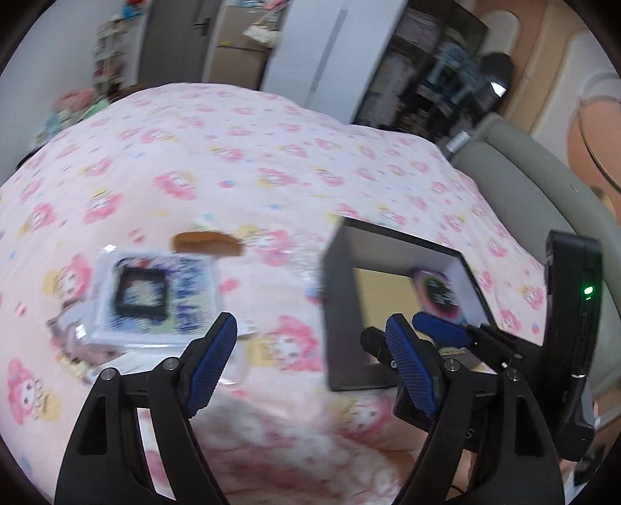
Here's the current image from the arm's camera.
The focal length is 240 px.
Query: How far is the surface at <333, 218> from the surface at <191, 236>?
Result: 29.8 cm.
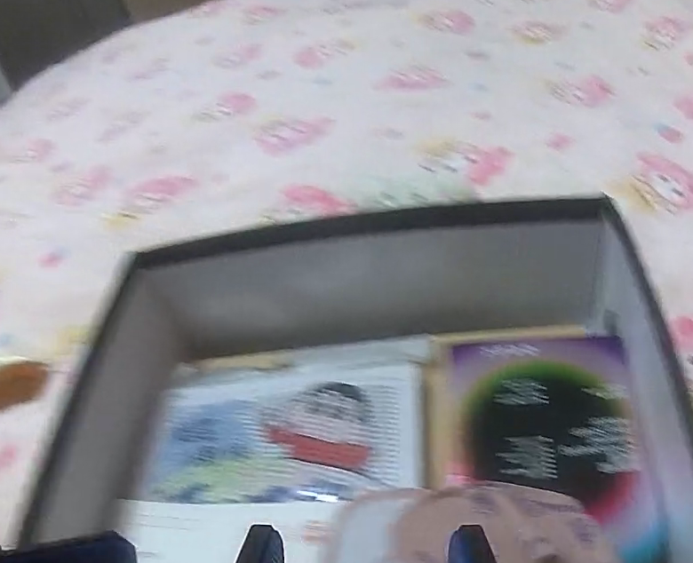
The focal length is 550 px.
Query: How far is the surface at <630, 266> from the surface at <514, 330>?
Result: 9.7 cm.
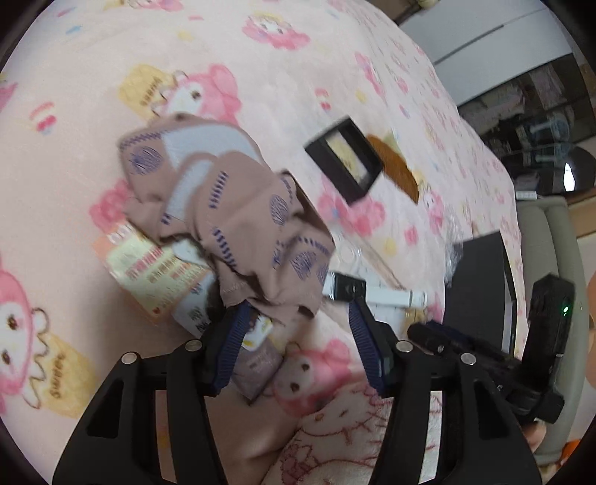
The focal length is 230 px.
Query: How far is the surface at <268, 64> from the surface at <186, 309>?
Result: 21.3 cm.
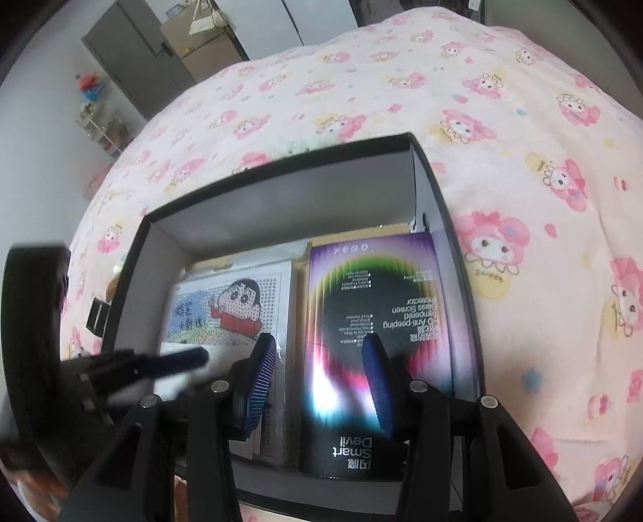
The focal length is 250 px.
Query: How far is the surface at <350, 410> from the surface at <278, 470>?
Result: 8.6 cm.
